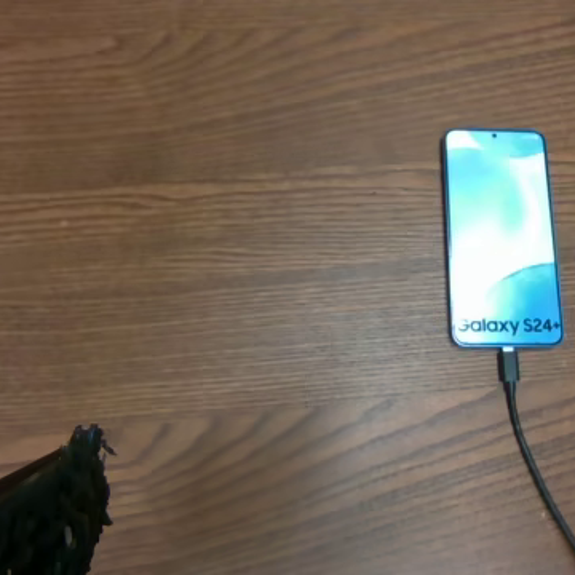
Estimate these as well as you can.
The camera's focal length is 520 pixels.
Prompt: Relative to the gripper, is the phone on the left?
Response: Nope.

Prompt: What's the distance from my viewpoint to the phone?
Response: The phone sits about 14.3 in away.

